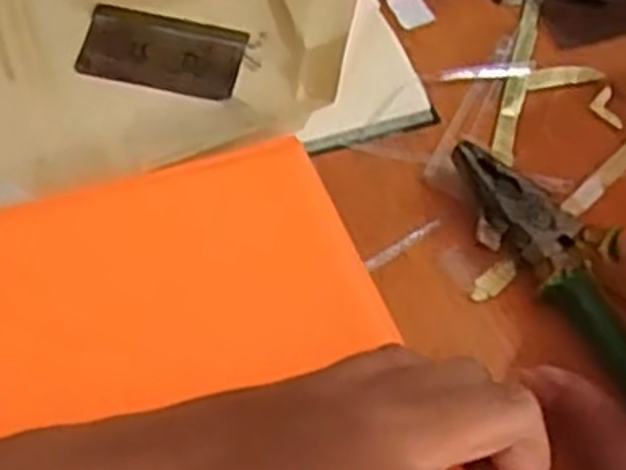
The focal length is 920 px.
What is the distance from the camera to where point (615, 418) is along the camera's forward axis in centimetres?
35.4

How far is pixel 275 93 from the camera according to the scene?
0.45 m

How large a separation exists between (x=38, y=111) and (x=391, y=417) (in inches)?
9.20

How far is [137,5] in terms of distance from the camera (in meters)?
0.48

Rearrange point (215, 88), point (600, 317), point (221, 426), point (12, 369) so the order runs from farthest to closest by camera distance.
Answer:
point (215, 88)
point (600, 317)
point (12, 369)
point (221, 426)

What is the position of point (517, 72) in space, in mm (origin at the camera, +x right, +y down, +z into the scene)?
(104, -84, 488)

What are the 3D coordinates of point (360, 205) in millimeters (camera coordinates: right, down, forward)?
(21, -13, 426)

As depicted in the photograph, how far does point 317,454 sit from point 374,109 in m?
0.22

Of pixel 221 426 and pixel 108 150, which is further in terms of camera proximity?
pixel 108 150

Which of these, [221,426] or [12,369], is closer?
[221,426]

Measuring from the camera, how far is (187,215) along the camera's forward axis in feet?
1.31

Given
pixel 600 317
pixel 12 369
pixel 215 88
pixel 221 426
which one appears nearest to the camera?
pixel 221 426

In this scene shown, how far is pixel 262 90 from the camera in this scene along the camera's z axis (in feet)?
1.47

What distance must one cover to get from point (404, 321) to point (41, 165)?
0.18m

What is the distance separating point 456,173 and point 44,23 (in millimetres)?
217

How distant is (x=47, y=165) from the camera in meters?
0.41

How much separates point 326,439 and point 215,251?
127 mm

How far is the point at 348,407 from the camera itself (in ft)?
0.99

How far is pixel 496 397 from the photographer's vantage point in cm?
31.0

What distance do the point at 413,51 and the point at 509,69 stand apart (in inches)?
1.95

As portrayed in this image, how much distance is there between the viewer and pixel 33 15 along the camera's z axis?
45.4cm

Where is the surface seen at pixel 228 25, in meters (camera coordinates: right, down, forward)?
(-0.044, -0.109, 0.473)

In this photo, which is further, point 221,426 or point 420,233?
point 420,233
